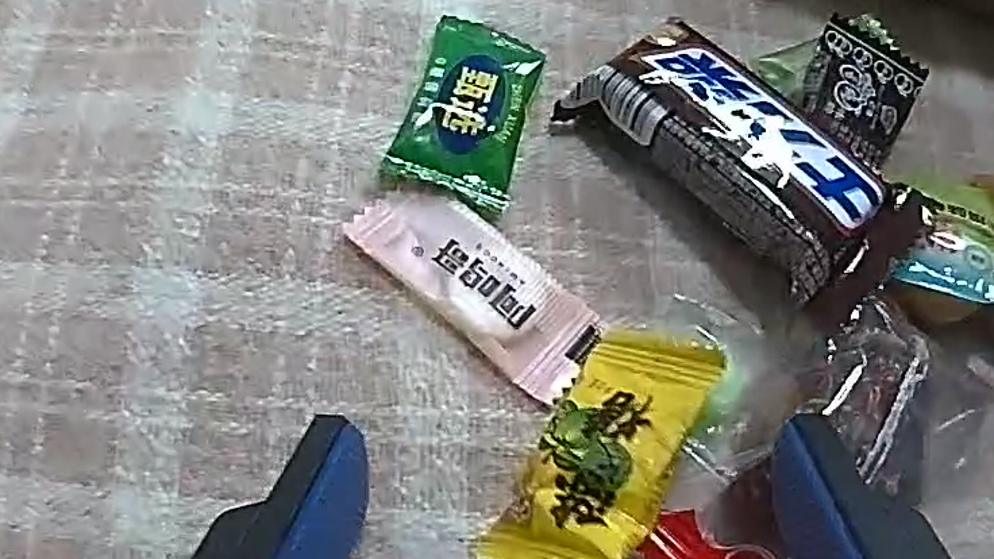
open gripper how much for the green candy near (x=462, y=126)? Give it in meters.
0.023 m.
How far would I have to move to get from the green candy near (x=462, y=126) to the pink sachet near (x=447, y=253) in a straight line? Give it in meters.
0.029 m.
